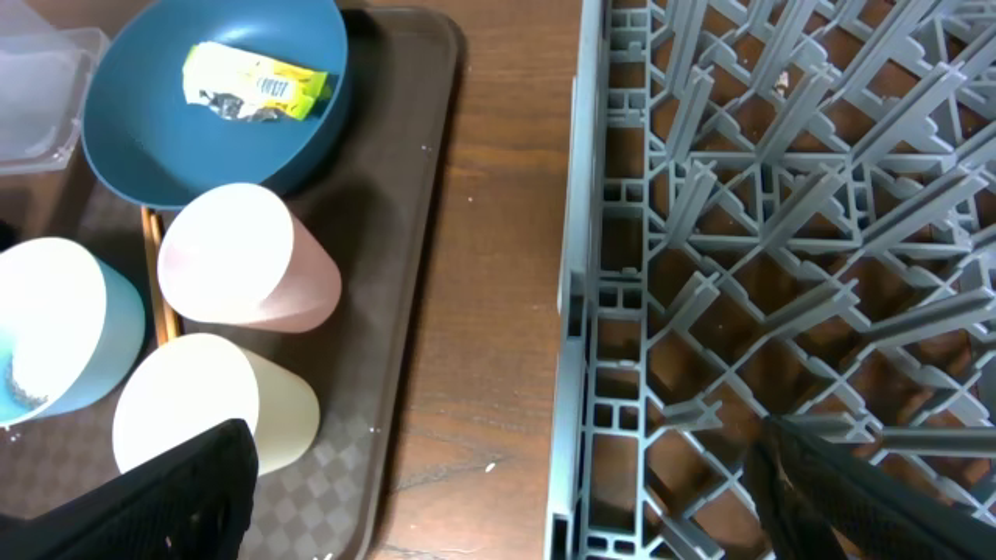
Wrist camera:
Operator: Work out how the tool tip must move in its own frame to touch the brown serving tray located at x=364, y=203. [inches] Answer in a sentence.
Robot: In the gripper's own frame, the offset from the fingertips to the brown serving tray located at x=364, y=203 is 3.6 inches to the left, 1.1 inches down and 10.6 inches forward.
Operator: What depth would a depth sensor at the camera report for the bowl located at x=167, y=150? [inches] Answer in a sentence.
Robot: The image puts the bowl located at x=167, y=150 at a depth of 15.1 inches.
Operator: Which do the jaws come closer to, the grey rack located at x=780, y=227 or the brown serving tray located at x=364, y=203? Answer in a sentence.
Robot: Relative to the fingertips, the closer of the grey rack located at x=780, y=227 and the brown serving tray located at x=364, y=203 is the grey rack.
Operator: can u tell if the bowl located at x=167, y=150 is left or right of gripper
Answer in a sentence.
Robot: Compared with the jaws, the bowl located at x=167, y=150 is off to the left.
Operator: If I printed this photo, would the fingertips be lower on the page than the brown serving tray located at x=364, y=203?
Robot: Yes.
